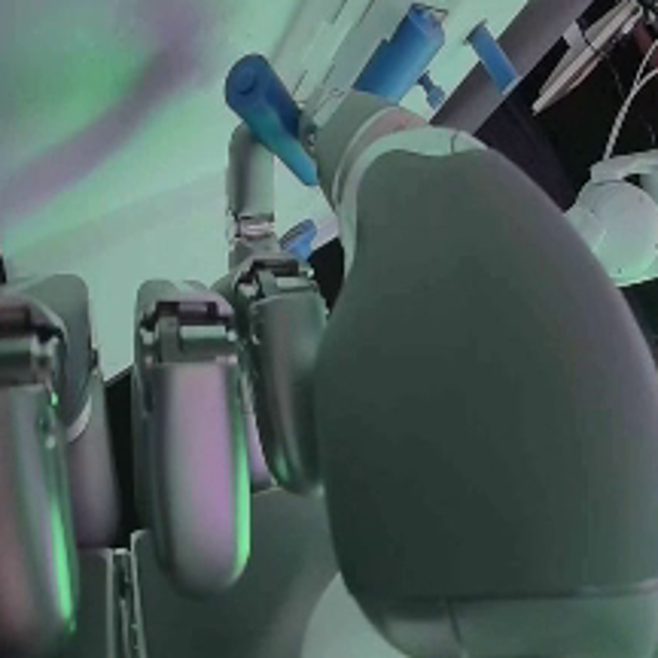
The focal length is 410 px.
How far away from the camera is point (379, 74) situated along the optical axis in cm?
17.0

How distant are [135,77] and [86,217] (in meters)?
0.061

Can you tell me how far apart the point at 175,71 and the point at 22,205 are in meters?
0.066

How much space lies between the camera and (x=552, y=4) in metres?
0.350

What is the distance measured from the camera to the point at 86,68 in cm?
9.5

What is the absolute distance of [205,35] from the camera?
4.59 inches

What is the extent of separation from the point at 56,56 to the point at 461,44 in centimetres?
26.6

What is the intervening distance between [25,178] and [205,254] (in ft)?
0.533

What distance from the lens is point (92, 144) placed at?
121 mm

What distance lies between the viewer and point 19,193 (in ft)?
0.367

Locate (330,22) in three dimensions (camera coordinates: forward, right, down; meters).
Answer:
(0.133, 0.000, -0.089)

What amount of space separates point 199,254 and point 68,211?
0.127 meters

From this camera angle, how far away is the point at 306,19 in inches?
5.42

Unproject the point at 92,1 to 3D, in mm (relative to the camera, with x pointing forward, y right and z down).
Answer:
(80, -61, -64)

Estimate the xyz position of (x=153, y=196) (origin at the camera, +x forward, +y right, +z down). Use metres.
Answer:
(0.173, -0.080, -0.046)

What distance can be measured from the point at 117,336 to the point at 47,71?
215mm

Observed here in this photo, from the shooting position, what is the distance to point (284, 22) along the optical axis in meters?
0.136

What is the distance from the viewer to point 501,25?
281 mm
